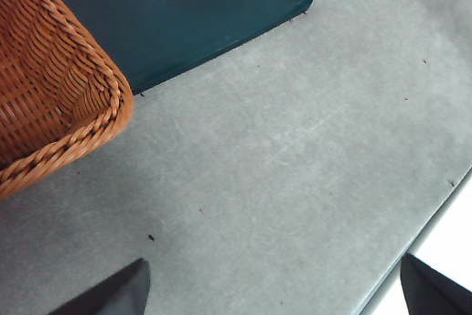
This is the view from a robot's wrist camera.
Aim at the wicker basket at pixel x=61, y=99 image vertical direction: up
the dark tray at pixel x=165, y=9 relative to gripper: 0.105m left, 0.073m up and 0.310m forward
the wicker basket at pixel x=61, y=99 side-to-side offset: 0.156m left
